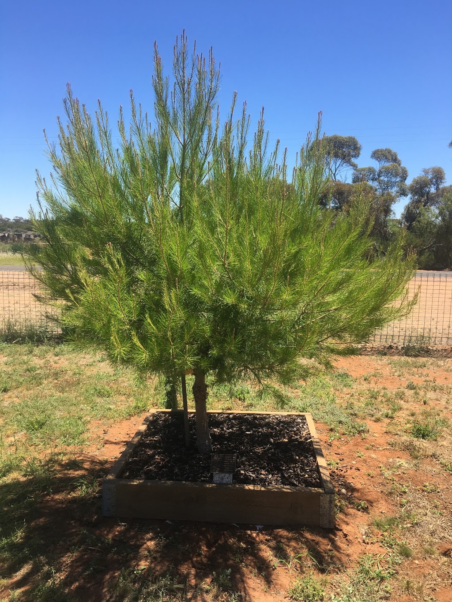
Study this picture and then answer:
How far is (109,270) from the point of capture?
246 cm

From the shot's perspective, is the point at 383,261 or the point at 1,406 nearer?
the point at 383,261

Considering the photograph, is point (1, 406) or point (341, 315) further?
point (1, 406)

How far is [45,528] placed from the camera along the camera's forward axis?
9.24 feet

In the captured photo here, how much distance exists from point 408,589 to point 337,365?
4449 millimetres

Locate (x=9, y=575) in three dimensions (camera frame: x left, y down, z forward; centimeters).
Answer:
(131, 166, 236)

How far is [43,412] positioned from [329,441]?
3.41 metres

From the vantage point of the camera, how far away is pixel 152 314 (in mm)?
2299

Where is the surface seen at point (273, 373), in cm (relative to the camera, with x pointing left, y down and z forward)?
(-31, 47, 251)

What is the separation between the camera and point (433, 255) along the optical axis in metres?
25.1

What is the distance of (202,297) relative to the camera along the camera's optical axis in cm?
217

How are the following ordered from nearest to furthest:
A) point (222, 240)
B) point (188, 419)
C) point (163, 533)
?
point (222, 240) → point (163, 533) → point (188, 419)

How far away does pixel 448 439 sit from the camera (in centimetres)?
417

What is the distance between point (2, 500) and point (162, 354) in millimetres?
2205

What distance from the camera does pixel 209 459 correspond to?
130 inches

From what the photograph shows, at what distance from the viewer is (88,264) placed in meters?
2.73

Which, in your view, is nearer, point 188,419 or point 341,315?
point 341,315

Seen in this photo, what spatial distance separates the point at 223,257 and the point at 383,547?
7.49ft

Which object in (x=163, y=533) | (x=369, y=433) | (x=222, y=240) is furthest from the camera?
(x=369, y=433)

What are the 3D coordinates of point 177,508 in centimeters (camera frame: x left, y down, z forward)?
(36, 154, 289)

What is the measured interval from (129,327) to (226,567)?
65.4 inches

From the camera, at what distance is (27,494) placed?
3223mm

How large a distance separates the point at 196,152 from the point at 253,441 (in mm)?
2576
